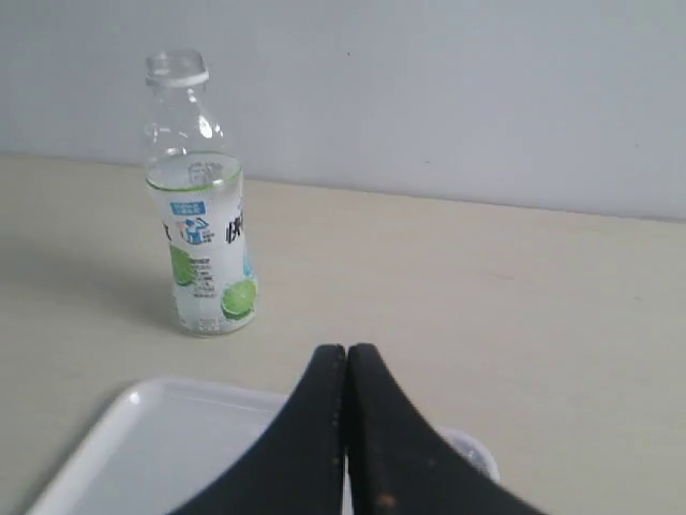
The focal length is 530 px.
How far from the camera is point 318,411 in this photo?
8.7 cm

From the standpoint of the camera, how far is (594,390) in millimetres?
359

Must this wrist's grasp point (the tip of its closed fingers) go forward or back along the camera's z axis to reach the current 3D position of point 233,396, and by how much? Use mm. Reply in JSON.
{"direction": "forward", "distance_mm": 235}

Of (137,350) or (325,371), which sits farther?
(137,350)

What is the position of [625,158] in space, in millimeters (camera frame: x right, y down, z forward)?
(274, -75, 515)

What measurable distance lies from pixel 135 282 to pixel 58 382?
114 millimetres

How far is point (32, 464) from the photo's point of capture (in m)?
0.331

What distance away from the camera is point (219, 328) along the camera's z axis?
405mm

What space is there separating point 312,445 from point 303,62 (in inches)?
20.28

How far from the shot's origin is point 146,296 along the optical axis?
0.460 metres

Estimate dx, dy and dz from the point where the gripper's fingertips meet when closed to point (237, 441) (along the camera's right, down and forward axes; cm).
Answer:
(-6.8, 9.7, 21.7)

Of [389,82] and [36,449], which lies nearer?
[36,449]

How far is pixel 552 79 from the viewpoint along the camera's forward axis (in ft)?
1.612

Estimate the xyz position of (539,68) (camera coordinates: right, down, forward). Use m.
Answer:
(0.182, -0.153, 0.488)

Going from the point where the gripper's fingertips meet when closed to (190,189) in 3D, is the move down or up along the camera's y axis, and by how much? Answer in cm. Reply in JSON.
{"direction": "up", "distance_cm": 6.4}

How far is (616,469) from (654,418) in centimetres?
5.1

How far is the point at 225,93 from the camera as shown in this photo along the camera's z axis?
0.592 m

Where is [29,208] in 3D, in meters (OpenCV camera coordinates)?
(-0.350, -0.030, 0.598)

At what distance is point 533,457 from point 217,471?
0.624 ft

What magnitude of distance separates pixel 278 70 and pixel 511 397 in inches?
15.44

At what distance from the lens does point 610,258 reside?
1.568ft

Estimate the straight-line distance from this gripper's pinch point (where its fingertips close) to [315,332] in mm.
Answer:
299

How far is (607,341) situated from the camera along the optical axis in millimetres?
394

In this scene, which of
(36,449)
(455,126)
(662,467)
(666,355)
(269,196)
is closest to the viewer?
(662,467)

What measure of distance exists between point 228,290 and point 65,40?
1.359 feet

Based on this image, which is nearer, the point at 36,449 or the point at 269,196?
the point at 36,449

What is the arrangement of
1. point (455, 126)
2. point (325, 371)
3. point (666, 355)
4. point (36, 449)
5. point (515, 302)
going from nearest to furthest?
point (325, 371) < point (36, 449) < point (666, 355) < point (515, 302) < point (455, 126)
